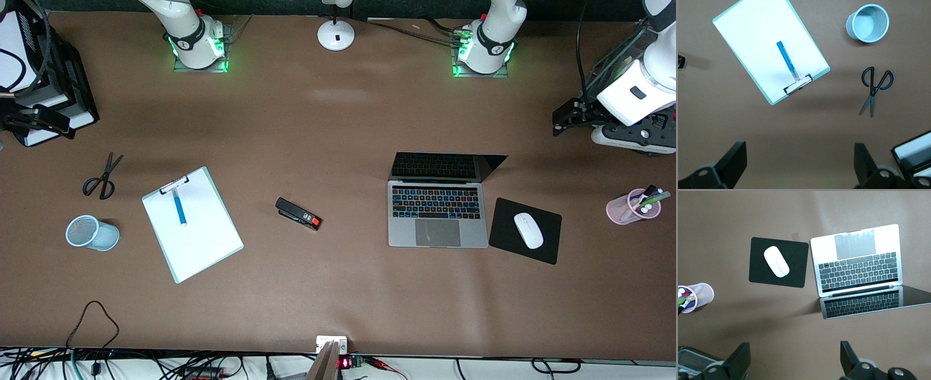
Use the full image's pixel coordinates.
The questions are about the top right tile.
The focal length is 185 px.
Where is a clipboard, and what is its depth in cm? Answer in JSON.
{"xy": [755, 23], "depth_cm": 53.4}
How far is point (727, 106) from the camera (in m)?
0.589
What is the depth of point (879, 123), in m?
0.602
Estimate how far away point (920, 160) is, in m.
0.598
